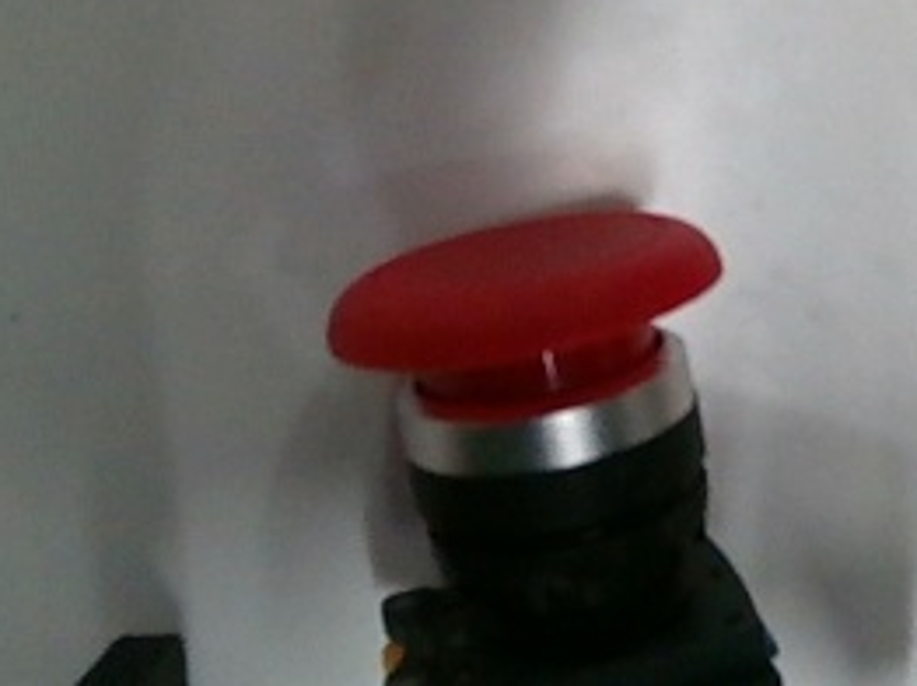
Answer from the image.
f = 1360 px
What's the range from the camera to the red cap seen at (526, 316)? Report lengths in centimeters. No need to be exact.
13 cm
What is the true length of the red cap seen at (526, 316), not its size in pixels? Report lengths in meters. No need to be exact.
0.04 m
